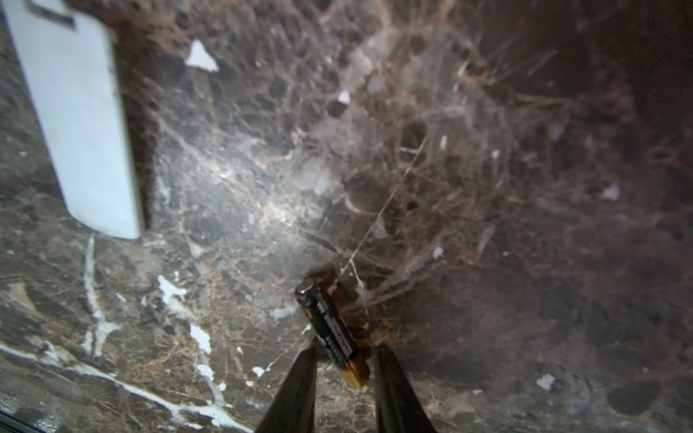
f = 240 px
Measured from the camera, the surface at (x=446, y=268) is 8cm away.
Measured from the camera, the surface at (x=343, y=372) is 9cm away.
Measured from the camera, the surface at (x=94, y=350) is 12cm away.
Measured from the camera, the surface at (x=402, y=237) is 8cm away.
